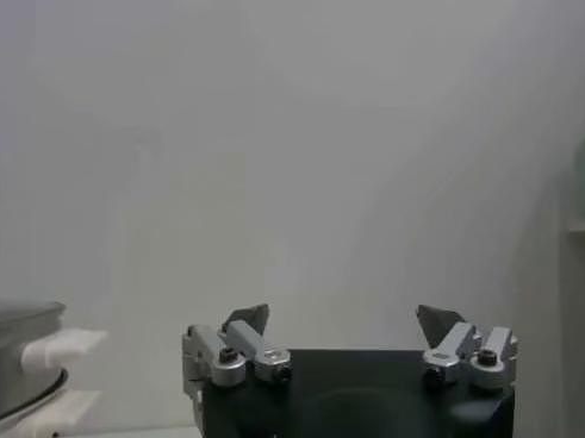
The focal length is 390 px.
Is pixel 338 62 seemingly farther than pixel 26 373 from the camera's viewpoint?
Yes

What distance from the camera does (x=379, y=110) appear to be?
620 millimetres

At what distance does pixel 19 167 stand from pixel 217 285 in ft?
1.235

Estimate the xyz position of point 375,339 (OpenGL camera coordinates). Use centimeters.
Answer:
(13.2, -19.1, -60.5)

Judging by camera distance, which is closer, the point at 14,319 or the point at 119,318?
the point at 14,319

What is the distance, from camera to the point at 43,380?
0.356 meters

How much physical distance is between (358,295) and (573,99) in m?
0.478

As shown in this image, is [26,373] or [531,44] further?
[531,44]

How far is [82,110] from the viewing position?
2.188 ft

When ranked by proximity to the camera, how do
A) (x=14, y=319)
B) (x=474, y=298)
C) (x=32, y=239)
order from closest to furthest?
1. (x=14, y=319)
2. (x=474, y=298)
3. (x=32, y=239)

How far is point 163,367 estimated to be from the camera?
0.628 m

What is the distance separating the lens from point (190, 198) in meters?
0.645

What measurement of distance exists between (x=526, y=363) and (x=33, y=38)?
3.130 feet

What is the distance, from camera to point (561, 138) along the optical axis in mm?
596

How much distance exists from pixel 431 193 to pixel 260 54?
35.9 centimetres

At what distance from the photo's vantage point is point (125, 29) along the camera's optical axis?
0.667 m

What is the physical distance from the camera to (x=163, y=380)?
2.056 ft

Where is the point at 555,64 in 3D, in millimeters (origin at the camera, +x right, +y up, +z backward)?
(434, 254, -603)

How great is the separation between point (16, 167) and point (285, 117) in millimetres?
445

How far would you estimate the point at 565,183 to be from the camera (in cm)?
59.1

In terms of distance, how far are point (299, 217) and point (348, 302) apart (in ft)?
0.512

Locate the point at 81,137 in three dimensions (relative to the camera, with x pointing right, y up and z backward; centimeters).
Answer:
(-34.2, 13.3, -66.5)

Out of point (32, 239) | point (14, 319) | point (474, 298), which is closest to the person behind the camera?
point (14, 319)
